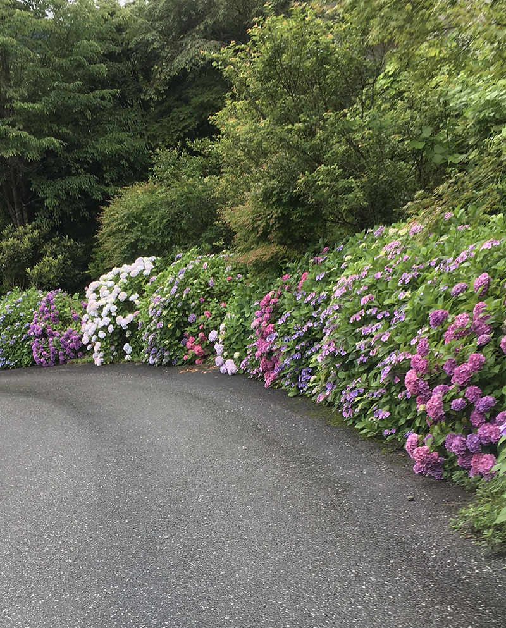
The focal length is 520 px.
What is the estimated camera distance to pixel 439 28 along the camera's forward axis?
10.0 ft

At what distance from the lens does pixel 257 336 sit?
5098 mm

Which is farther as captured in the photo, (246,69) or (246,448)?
(246,69)

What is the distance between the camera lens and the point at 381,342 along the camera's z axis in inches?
129

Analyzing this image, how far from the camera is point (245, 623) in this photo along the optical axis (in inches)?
72.0

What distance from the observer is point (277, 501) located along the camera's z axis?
2.66m

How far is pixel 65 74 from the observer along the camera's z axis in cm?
1500

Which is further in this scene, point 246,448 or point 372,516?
point 246,448

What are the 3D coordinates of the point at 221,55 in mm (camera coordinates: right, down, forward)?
(-369, -2982, 5965)

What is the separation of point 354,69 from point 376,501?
14.4ft

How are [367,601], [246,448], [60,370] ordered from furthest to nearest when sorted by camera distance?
1. [60,370]
2. [246,448]
3. [367,601]

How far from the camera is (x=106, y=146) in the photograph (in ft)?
47.6

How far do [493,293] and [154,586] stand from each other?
2172mm

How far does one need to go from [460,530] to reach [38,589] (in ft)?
5.86

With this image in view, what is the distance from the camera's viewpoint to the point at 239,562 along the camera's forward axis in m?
2.18

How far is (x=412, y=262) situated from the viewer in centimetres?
354

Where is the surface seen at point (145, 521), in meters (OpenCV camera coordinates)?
(-0.54, 1.05, 2.60)

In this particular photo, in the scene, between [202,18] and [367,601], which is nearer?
[367,601]

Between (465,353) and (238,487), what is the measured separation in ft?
4.63

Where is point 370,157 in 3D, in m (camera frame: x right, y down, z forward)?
(1.15, -1.52, 5.03)

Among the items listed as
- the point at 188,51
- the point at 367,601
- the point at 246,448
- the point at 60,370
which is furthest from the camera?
the point at 188,51

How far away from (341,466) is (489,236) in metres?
1.70

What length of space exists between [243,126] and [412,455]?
4.04 meters
